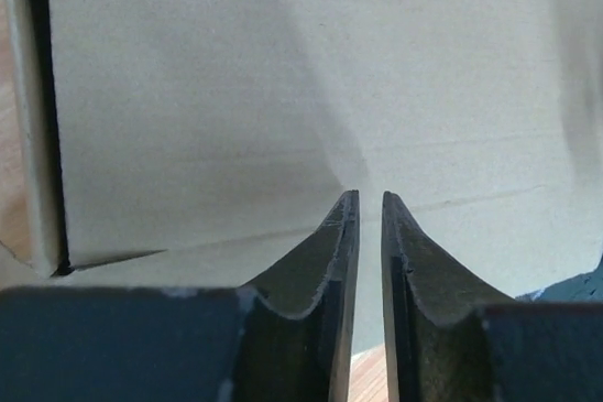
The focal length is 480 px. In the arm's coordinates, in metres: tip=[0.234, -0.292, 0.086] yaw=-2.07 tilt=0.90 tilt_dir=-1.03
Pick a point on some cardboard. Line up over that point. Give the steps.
Cardboard: at (328, 35)
Going straight down, the gripper lands at: (343, 190)
Error right in the image: about -0.006 m
Error up in the image: about 0.051 m
Image right, in the arm's axes = (cos(yaw), sin(yaw)) = (cos(-2.07), sin(-2.07)) = (-0.479, -0.878)
Image up, in the arm's axes = (-sin(yaw), cos(yaw)) = (0.878, -0.479)
Move = error right * image right + error up * image up = -0.006 * (-0.479, -0.878) + 0.051 * (0.878, -0.479) = (0.048, -0.019) m
Goal = tip + move = (0.234, -0.292) + (0.048, -0.019) = (0.282, -0.311) m
Distance to move = sqrt(0.048^2 + (-0.019)^2) = 0.052 m
Already lined up (within 0.02 m)? 0.052 >= 0.02, so no
